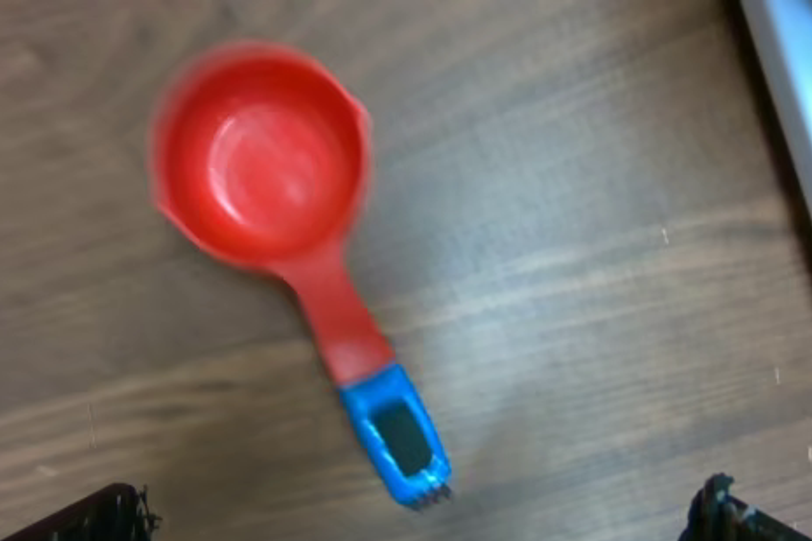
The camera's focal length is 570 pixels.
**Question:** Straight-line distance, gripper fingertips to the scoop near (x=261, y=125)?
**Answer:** Close to 140 mm.

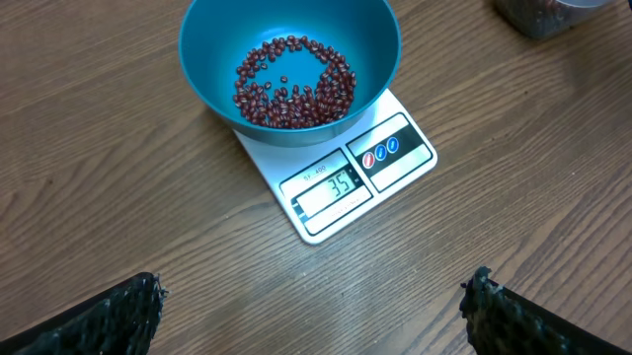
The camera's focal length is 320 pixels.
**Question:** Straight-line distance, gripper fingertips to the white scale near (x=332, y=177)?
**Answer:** Close to 201 mm.

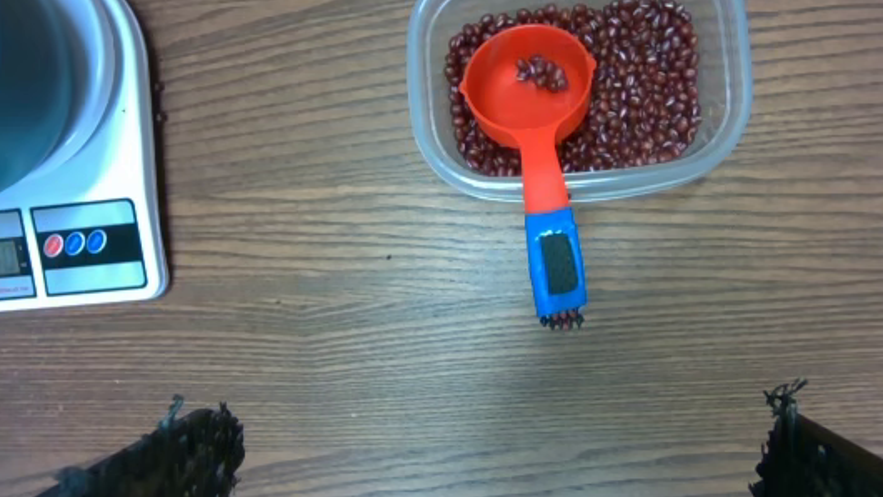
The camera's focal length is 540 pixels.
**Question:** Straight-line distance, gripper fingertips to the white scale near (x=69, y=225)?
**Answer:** Close to 357 mm.

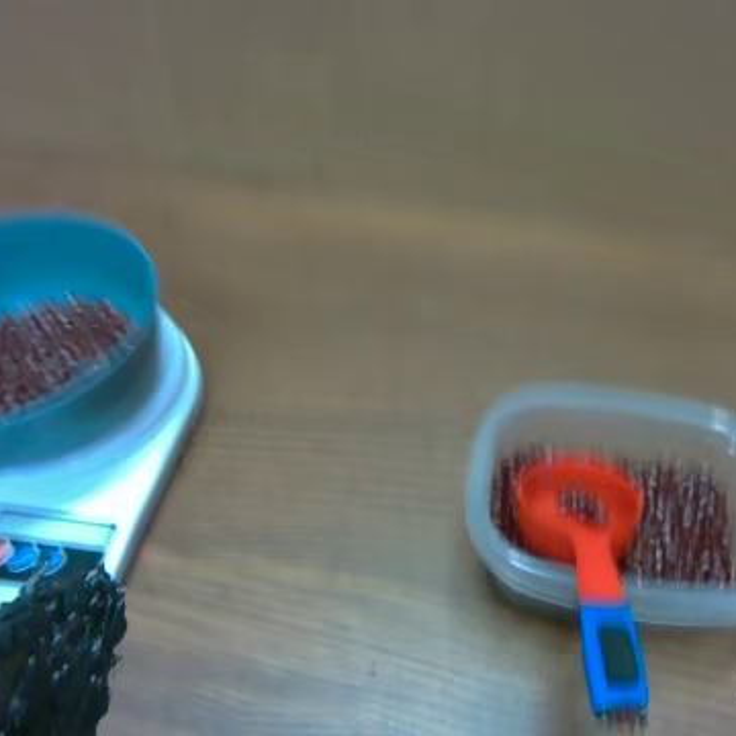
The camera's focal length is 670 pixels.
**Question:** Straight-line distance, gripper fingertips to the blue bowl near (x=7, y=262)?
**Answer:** Close to 428 mm.

